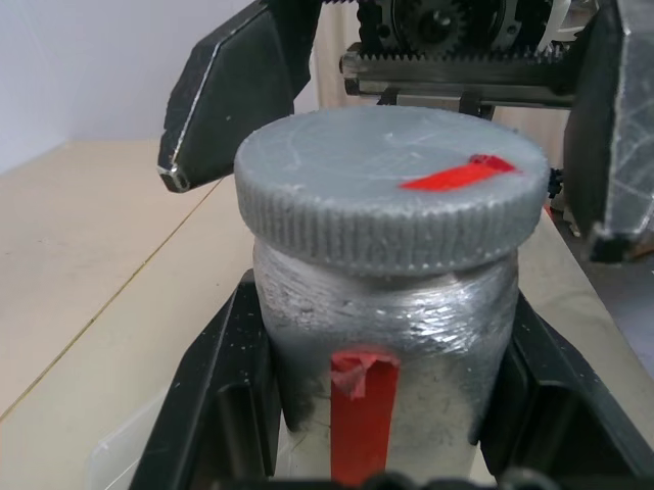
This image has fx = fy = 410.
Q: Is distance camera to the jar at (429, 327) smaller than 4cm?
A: No
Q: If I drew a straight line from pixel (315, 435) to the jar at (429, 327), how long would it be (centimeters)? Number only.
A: 3.1
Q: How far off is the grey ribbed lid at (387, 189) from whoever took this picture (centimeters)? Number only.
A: 5.2
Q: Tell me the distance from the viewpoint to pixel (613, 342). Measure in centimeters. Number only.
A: 25.9
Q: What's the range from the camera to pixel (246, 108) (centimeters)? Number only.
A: 8.2
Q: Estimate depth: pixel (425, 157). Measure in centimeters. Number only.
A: 6.0
